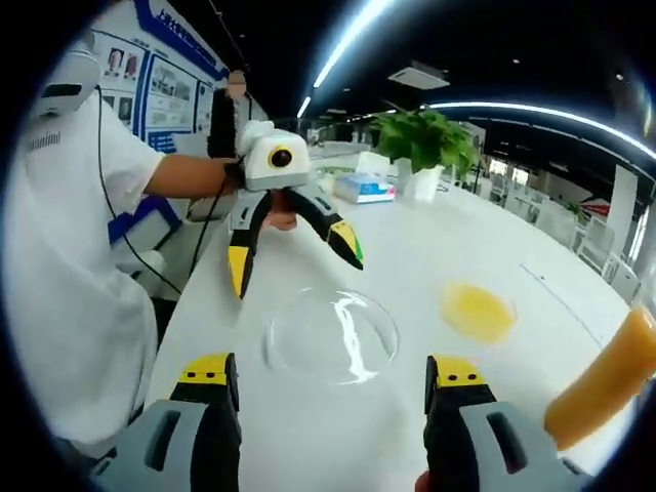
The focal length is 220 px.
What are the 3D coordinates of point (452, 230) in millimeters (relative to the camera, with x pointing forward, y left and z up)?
(455, -266, 53)

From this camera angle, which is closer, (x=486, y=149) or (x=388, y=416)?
(x=388, y=416)

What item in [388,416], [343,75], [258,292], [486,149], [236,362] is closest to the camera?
[388,416]

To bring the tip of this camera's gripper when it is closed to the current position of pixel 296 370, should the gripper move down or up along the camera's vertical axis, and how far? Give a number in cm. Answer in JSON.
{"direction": "down", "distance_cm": 3.2}

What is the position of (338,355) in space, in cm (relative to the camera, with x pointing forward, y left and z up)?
(16.0, -0.1, -8.1)

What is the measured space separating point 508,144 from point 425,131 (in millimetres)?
5038

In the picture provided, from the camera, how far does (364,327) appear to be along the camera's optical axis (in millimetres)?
189

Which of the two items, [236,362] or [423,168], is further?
[423,168]

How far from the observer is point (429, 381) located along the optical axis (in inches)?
3.32

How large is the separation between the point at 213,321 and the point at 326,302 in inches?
4.43

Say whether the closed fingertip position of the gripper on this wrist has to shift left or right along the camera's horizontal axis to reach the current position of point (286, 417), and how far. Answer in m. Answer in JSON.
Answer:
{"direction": "left", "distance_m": 0.044}

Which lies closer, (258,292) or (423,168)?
(258,292)

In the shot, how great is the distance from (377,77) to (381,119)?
14.581ft

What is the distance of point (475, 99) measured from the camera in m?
3.019

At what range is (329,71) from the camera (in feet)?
10.964

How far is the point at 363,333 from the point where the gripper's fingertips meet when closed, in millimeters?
59

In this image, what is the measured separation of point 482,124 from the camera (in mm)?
3746

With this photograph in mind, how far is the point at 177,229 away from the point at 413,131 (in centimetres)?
229.7

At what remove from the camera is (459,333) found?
0.606ft

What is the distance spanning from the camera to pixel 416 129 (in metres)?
0.502

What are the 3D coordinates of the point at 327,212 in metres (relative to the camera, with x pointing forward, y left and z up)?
(0.239, 0.011, 0.045)

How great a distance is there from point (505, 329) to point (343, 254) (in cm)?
21.2

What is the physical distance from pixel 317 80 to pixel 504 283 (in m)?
5.490

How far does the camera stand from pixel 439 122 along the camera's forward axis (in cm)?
46.8

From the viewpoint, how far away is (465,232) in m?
0.455

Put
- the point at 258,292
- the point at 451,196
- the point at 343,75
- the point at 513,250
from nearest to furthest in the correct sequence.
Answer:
the point at 258,292 → the point at 513,250 → the point at 451,196 → the point at 343,75

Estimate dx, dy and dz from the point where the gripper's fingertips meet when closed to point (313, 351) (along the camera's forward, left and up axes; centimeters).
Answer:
(3.3, 3.1, -2.3)
